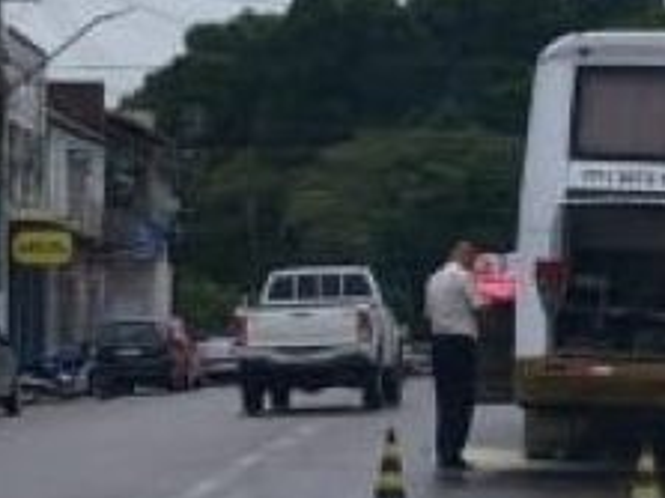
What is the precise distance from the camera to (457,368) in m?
25.0

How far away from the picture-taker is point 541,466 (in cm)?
2666

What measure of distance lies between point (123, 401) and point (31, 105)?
2293 centimetres

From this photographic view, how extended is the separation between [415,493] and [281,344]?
1994 cm

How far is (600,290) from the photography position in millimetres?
25647

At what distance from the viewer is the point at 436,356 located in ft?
82.7

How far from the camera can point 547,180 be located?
24949 millimetres

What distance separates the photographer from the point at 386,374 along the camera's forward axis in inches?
1745

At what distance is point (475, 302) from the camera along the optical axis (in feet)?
83.2

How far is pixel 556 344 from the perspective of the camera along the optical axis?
24988 millimetres

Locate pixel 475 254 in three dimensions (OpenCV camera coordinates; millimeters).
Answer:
(1215, 51, 26554)

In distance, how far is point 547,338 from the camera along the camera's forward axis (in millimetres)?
24834

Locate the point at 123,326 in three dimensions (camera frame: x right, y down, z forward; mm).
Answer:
(-4187, 1557, 62845)

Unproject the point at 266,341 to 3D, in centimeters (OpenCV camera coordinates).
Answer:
(-90, 126, 4281)
